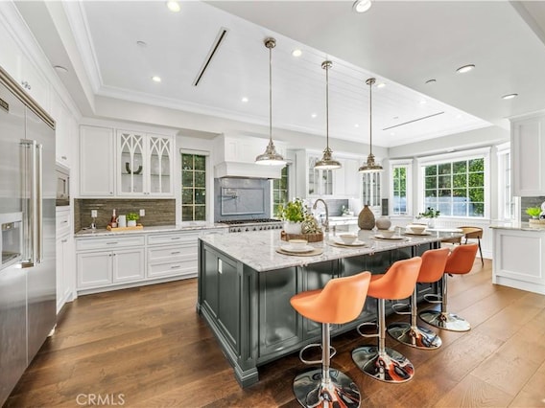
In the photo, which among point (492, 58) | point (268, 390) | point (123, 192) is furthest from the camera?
point (123, 192)

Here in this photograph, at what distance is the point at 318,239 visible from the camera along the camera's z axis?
2.45 meters

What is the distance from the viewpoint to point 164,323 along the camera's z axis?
2.57m

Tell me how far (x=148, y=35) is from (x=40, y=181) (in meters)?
1.64

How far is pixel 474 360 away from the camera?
2083 mm

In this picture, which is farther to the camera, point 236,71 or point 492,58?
point 236,71

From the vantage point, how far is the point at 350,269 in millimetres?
2383

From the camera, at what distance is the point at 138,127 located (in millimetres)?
3790

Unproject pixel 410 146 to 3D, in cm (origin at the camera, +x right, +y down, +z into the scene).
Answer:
(364, -155, 675)

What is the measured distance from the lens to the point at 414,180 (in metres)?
7.00

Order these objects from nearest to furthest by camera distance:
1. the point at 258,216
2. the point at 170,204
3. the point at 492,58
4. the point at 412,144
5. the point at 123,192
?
1. the point at 492,58
2. the point at 123,192
3. the point at 170,204
4. the point at 258,216
5. the point at 412,144

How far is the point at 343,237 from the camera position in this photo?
7.96ft

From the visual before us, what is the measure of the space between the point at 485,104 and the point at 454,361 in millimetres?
3254

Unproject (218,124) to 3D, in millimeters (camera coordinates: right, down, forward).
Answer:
(-985, -1436, 4355)

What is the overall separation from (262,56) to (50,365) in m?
3.43

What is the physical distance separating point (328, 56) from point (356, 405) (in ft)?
10.2

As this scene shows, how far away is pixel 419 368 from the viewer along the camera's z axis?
6.50 ft

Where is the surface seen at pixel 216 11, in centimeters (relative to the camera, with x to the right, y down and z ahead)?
(-47, -159, 201)

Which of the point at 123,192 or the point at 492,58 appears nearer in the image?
the point at 492,58

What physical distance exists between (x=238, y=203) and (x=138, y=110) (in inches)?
94.4

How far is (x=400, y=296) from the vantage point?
75.3 inches

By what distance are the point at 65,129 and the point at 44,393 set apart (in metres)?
2.72

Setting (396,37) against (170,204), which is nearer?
(396,37)
